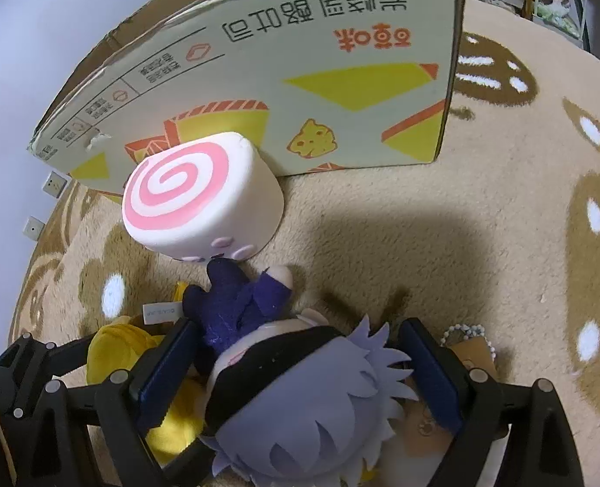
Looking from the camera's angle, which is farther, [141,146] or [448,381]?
[141,146]

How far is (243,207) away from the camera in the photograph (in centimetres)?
10.8

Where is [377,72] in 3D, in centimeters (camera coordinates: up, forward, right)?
(6.1, 7.8, 2.8)

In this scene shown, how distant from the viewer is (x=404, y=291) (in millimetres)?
114

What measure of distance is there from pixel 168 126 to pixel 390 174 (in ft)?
0.38

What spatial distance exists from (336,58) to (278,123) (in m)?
0.04

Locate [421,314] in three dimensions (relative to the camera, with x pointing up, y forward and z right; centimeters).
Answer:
(-3.2, 10.8, 5.5)

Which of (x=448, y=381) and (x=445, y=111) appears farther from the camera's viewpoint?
(x=445, y=111)

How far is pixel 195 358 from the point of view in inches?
4.04

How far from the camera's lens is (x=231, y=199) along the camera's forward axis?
10.1 cm

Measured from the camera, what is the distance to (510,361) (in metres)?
0.09

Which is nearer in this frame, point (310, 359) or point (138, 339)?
point (310, 359)

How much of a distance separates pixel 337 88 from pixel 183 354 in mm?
118

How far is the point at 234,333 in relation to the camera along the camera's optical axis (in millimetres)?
97

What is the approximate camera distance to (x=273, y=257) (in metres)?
0.14

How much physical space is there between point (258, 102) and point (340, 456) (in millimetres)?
131

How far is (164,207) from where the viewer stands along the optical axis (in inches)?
4.19
